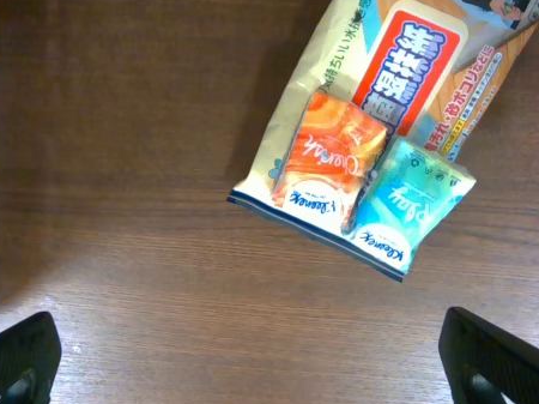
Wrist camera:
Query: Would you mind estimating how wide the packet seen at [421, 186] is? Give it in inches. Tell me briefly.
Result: The packet seen at [421, 186] is roughly 1.8 inches across.
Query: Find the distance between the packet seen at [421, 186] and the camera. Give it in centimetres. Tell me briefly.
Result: Seen from the camera, the packet seen at [421, 186] lies at a depth of 22.9 centimetres.
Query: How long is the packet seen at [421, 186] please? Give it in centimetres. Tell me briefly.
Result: The longest side of the packet seen at [421, 186] is approximately 7.1 centimetres.
